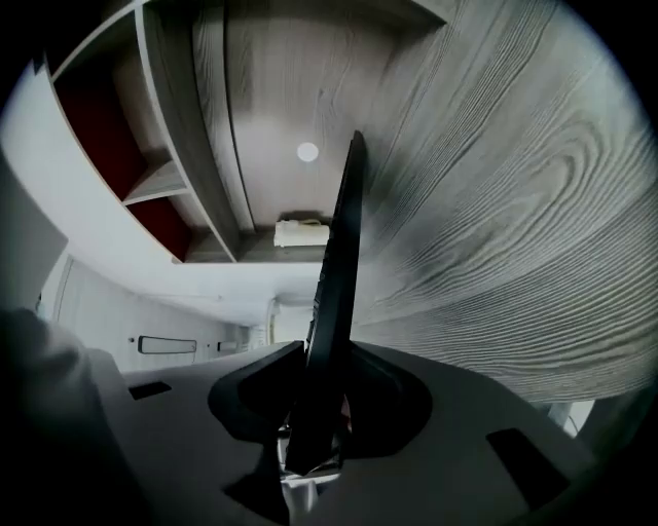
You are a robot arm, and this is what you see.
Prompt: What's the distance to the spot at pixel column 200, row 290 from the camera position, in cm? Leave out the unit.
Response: 108.9

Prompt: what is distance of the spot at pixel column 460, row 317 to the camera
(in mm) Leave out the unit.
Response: 111

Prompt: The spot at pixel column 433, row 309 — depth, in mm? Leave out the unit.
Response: 144

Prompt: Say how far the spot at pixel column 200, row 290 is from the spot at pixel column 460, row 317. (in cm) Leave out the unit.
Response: 153.8

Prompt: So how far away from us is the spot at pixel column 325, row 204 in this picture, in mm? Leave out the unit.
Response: 482

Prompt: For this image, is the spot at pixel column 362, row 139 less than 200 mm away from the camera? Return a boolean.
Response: false

